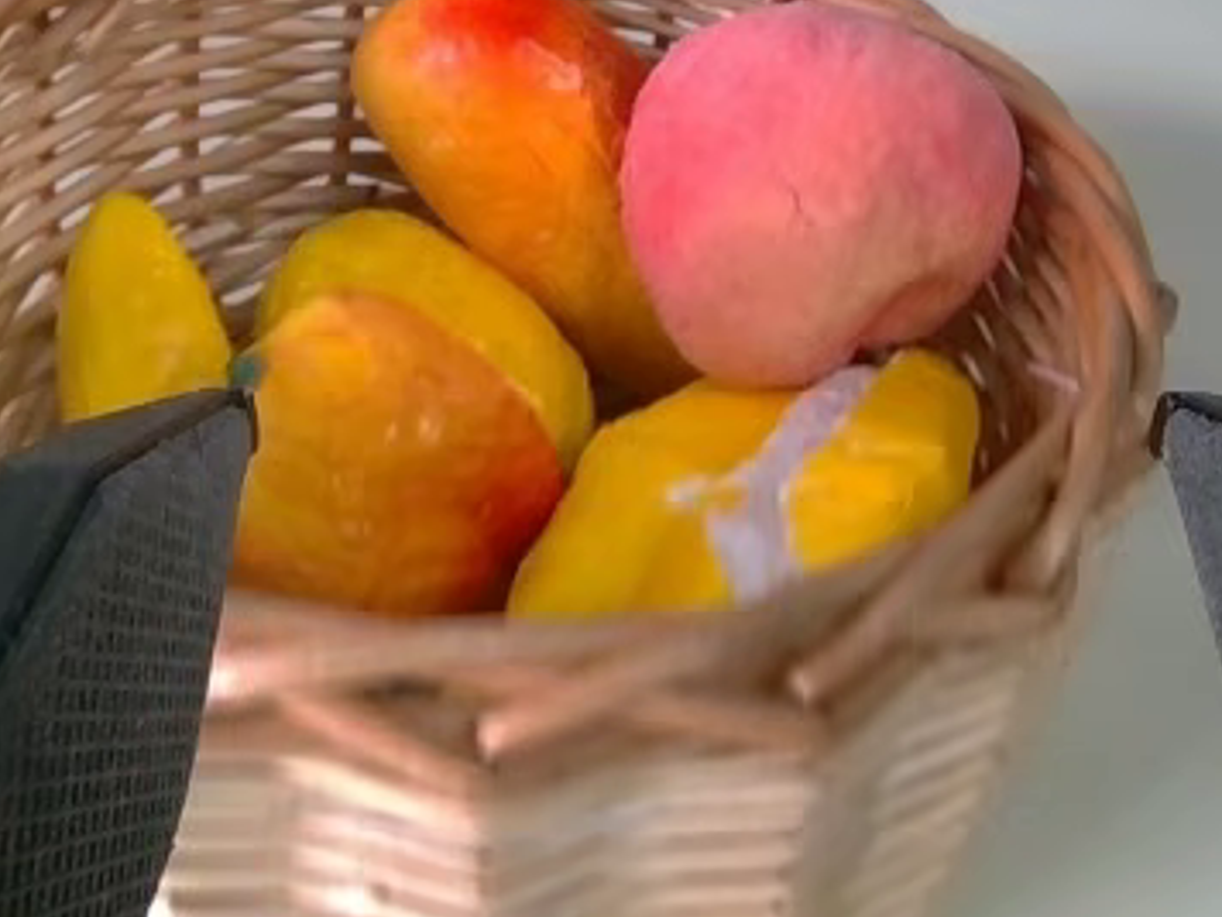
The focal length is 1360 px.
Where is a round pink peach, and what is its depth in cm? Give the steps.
Position in the image: (822, 190)
Endpoints: (628, 252), (1007, 110)
Size in the image = √((1007 − 628)² + (252 − 110)²) = 405 px
Physical size ≈ 6.4 cm
Distance from the camera = focal length × physical size ÷ size in the image = 1360 × 6.4 ÷ 405 = 21.5 cm
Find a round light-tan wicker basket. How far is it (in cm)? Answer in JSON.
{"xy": [513, 884], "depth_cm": 13.7}
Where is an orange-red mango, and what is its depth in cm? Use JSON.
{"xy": [506, 132], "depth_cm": 24.7}
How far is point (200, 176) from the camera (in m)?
0.273
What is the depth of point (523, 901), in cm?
14.0
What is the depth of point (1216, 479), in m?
0.096
